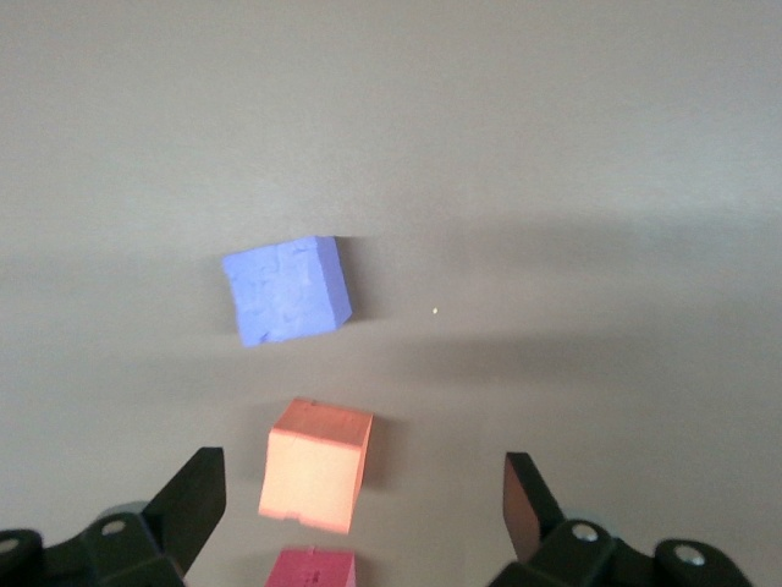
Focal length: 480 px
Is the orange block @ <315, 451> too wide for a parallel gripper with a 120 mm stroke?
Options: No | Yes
No
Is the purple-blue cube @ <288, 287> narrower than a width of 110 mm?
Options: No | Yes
Yes
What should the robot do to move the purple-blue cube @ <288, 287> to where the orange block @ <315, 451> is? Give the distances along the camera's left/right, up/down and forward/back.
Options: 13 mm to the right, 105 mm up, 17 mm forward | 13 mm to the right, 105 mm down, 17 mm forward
13 mm to the right, 105 mm down, 17 mm forward
